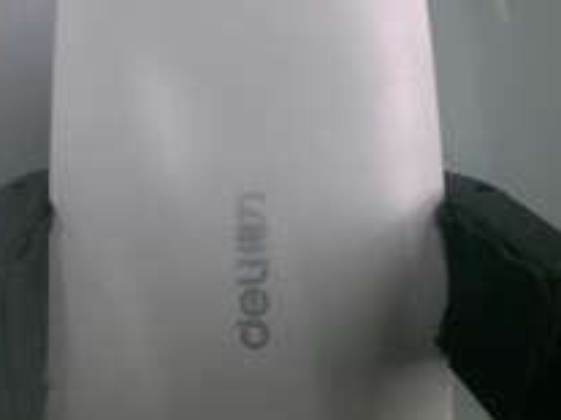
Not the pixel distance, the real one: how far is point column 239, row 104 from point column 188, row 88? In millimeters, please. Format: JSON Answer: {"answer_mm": 7}
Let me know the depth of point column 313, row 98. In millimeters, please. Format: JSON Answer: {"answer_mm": 82}
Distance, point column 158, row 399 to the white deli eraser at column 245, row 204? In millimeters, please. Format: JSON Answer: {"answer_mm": 27}
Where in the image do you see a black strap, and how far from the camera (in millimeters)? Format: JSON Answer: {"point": null, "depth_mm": null}
